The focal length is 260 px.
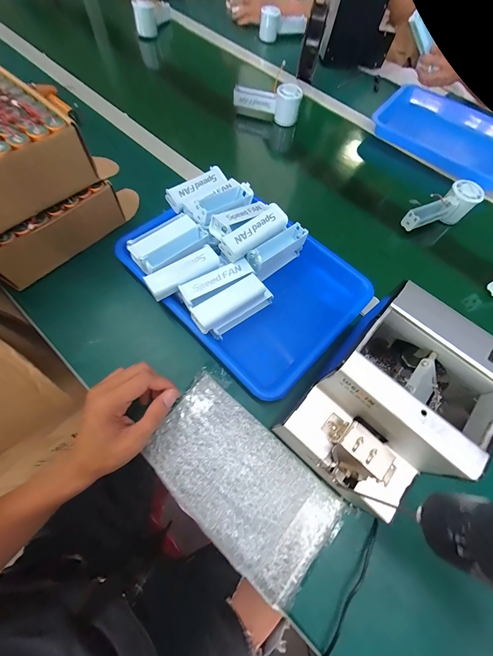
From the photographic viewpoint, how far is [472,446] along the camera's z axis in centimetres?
19.5

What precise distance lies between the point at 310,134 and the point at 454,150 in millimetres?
480

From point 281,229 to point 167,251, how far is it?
0.17 m

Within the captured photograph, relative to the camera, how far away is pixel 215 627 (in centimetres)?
39.6

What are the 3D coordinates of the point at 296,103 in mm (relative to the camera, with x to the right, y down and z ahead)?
(107, -480, 554)

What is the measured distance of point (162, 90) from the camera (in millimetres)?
921

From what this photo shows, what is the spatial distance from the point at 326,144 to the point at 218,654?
4.727ft

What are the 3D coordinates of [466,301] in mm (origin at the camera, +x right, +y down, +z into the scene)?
(407, -49, 481)

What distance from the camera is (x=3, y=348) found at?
28.8 cm

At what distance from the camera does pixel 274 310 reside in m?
0.40

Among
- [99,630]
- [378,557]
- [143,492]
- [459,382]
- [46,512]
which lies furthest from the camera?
[143,492]

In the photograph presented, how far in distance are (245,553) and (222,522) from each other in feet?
0.12

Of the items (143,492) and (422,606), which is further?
(143,492)

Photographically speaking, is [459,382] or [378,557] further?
[378,557]

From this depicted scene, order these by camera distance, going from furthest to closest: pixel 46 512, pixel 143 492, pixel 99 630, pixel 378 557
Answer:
pixel 143 492, pixel 378 557, pixel 99 630, pixel 46 512

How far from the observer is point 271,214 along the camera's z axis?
36.4cm

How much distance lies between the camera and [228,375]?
352 millimetres

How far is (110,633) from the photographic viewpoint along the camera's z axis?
0.32 meters

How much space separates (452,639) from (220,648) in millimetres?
311

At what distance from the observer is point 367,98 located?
2.323 feet

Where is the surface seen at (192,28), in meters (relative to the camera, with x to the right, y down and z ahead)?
(-0.170, -0.950, 0.823)

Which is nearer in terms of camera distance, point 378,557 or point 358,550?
point 358,550

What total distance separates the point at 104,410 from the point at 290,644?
2.907 ft
